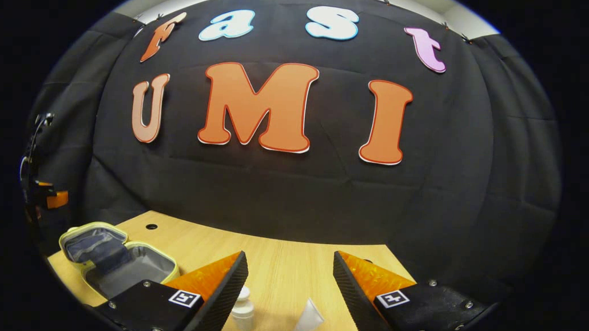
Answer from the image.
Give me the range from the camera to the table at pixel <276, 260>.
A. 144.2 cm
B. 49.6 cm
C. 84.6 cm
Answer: B
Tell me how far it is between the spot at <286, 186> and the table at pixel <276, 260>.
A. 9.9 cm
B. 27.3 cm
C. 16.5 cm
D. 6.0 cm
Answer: B
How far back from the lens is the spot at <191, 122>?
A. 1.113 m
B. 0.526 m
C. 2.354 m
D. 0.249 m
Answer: B
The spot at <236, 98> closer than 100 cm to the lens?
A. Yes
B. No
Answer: A
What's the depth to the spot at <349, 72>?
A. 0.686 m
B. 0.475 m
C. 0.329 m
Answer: B
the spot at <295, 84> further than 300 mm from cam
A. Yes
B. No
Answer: A
